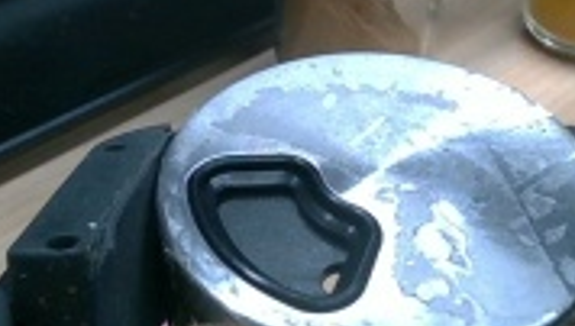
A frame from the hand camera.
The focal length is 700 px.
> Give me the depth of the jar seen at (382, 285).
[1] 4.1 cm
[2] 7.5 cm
2
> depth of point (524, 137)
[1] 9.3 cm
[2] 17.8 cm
1
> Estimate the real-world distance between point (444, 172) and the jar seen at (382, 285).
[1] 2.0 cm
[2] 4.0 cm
1
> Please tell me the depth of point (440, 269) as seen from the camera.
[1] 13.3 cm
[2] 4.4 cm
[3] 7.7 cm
3
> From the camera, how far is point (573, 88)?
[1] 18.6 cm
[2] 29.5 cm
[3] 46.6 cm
2
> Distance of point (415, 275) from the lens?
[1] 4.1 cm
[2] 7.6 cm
2
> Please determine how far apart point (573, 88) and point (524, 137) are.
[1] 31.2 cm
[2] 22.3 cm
2
